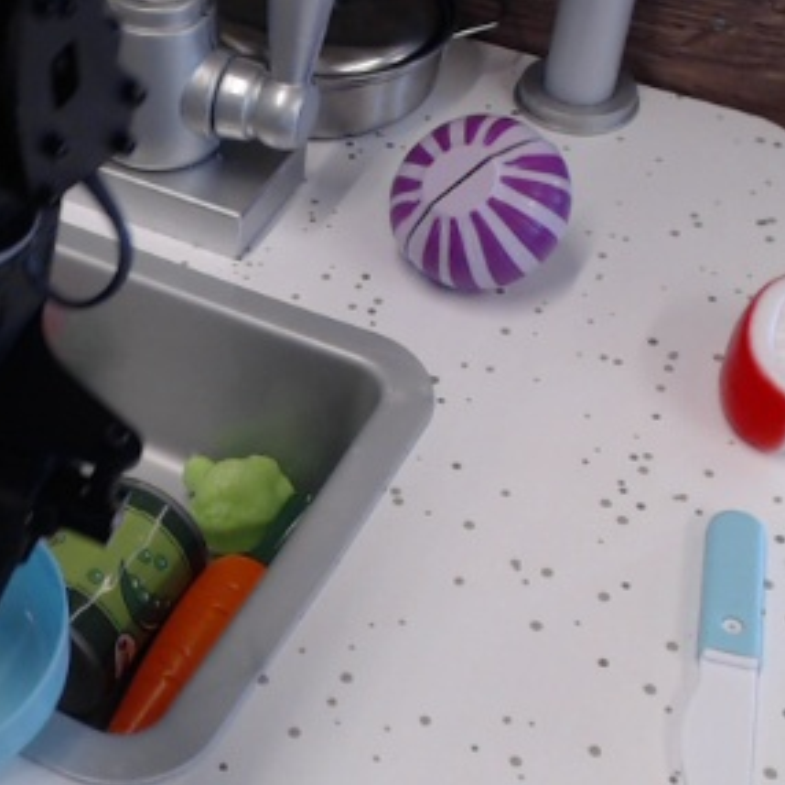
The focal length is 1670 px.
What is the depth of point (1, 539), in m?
0.366
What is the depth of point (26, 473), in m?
0.362
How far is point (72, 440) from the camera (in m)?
0.352
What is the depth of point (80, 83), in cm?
29.9
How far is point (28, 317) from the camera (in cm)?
37.0
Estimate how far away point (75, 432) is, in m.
0.353
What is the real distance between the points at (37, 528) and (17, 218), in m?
0.077
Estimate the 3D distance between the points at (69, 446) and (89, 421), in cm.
0.9
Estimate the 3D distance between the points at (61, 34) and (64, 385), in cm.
9.8
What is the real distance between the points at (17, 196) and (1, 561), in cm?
9.4
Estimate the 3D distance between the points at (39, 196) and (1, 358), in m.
0.060
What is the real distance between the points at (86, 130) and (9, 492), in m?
0.086
